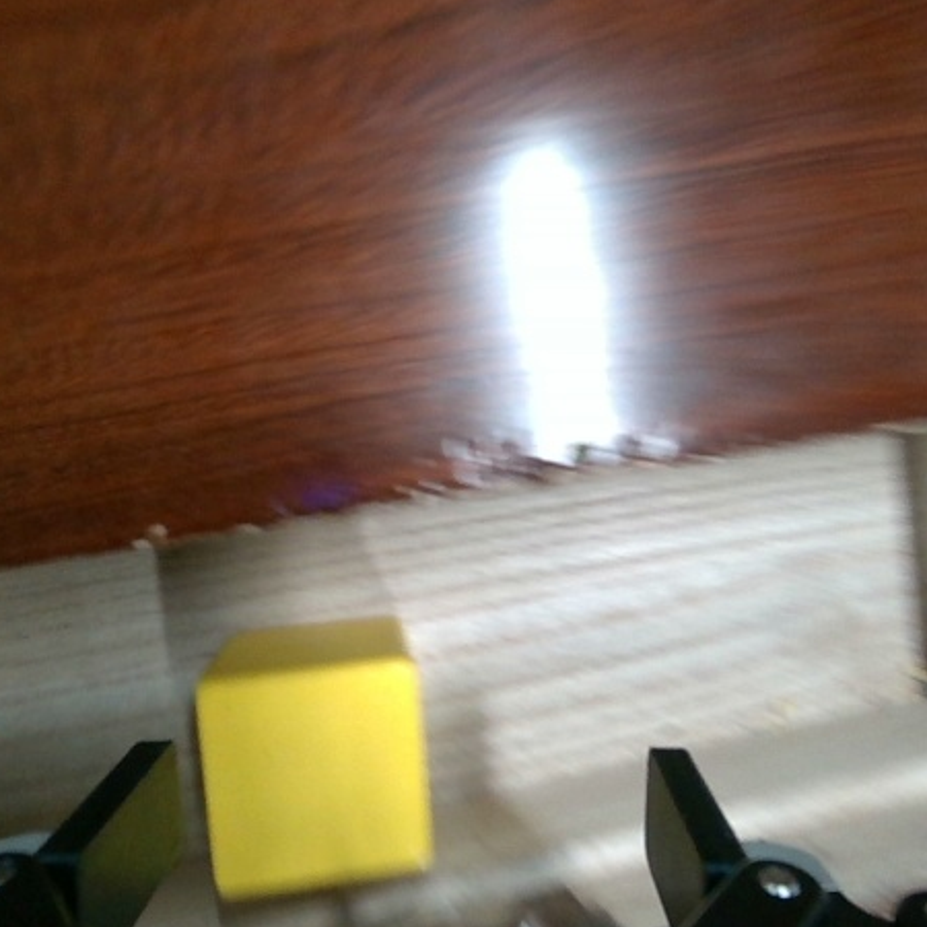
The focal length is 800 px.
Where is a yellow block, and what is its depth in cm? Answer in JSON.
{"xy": [314, 752], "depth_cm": 17.2}
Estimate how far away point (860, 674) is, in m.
0.248
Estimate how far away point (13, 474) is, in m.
0.130
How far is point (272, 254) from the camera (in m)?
0.136
